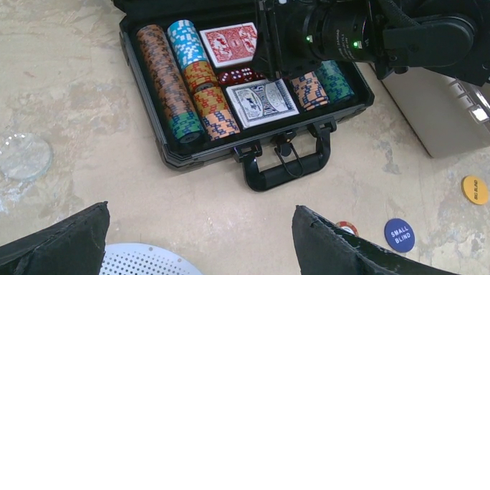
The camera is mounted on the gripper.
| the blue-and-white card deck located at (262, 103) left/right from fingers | 0.071 metres to the right |
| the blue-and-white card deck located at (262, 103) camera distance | 0.429 metres |
